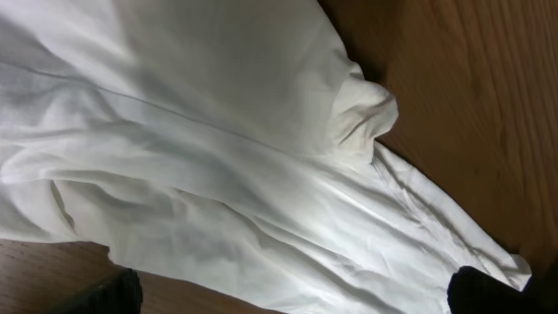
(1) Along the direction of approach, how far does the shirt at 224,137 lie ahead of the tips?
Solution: 13.3 cm
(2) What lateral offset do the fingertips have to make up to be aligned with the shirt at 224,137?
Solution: left by 4.7 cm
